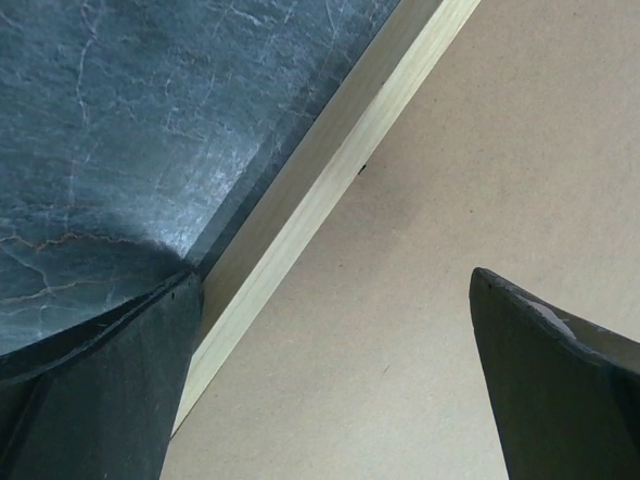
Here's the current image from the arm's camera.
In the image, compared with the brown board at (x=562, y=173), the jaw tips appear lower.
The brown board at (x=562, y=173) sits 145 mm from the gripper's fingertips.
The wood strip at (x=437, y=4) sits 91 mm from the gripper's fingertips.
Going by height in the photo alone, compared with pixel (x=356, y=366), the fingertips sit higher.
